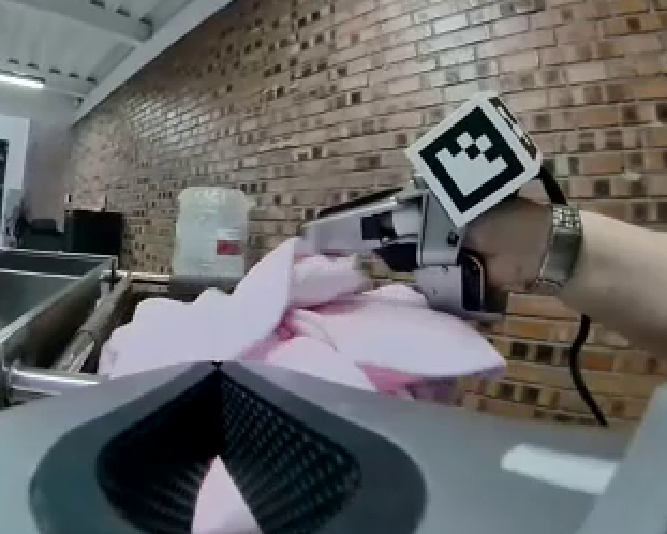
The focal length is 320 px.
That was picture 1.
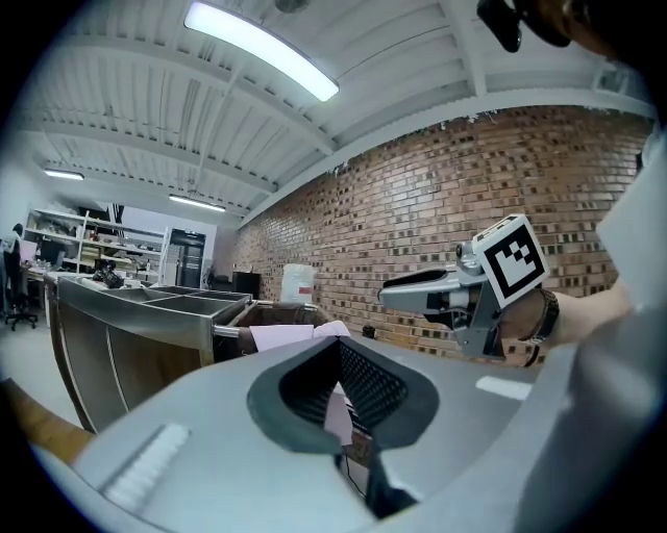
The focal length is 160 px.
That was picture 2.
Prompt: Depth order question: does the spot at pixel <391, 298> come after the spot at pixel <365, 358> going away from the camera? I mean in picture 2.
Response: yes

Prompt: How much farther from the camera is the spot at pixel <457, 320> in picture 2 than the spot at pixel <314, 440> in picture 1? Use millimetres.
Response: 72 millimeters

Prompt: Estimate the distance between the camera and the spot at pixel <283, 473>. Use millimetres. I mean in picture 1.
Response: 84 millimeters

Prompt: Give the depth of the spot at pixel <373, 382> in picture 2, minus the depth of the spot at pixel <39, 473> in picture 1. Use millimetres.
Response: 26 millimeters

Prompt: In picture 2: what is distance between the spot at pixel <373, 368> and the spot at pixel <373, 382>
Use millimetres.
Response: 8 millimeters

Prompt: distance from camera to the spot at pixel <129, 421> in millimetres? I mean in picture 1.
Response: 66 millimeters

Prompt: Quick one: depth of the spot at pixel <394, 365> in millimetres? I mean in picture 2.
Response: 65 millimeters

